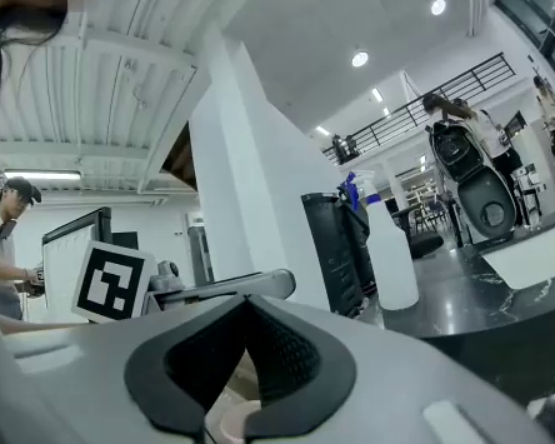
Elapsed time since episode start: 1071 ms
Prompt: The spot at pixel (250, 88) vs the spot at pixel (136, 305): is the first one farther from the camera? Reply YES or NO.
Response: YES

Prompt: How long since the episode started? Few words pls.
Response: 1071 ms

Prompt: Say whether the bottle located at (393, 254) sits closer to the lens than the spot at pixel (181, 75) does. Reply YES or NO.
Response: YES

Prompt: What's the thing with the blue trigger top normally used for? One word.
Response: Spraying

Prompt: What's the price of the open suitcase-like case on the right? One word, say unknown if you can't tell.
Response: Unknown

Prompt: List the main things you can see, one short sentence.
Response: A black gripper, a square black-and-white marker, a white spray bottle, a person in a cap, a monitor, a railing and ceiling lights.

